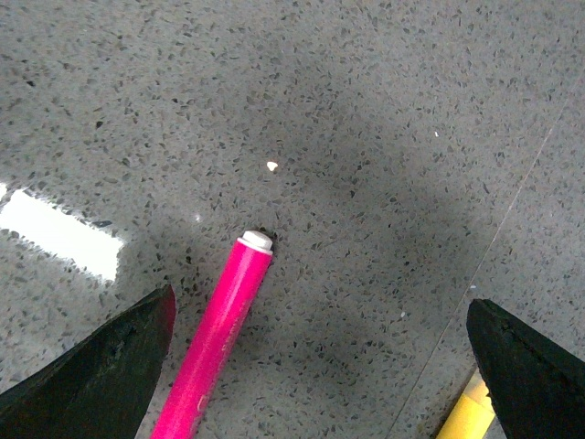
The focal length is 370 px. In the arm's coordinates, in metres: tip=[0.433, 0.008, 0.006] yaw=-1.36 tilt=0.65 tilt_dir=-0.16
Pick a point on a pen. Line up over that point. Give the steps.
Pen: at (218, 343)
Spot straight below the gripper: (280, 288)
Gap right in the image ≈ -0.024 m
Gap up in the image ≈ -0.018 m
Image right, in the arm's axes = (cos(yaw), sin(yaw)) = (cos(-1.36), sin(-1.36)) = (0.209, -0.978)
Image up, in the arm's axes = (-sin(yaw), cos(yaw)) = (0.978, 0.209)
Move = gap right × image right + gap up × image up = -0.024 × (0.209, -0.978) + (-0.018) × (0.978, 0.209) = (-0.023, 0.020) m
New position = tip + move = (0.433, 0.008) + (-0.023, 0.020) = (0.410, 0.028) m
Distance to move = √((-0.023)² + 0.020²) = 0.030 m
Already lined up (within 0.02 m)? 0.030 ≥ 0.02, so no
